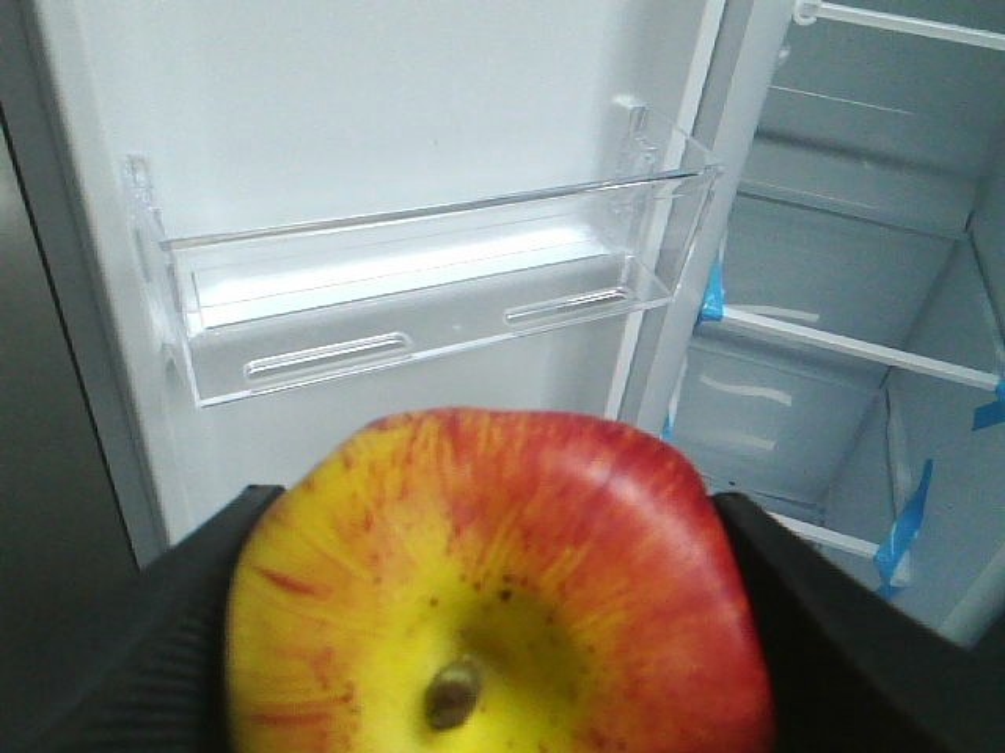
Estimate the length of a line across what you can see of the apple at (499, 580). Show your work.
True size ≈ 6.0 cm
Edge pixels: (234, 580), (740, 580)
Size in pixels = 740 - 234 = 506 px
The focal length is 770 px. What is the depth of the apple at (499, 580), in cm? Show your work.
Distance from the camera = focal length · true size / size in pixels = 770 · 6.0 / 506 = 9.1 cm
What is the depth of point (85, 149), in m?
0.296
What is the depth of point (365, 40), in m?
0.357
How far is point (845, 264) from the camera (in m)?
1.045
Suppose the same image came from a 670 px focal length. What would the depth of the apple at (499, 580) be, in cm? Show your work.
Distance from the camera = focal length · true size / size in pixels = 670 · 6.0 / 506 = 7.9 cm
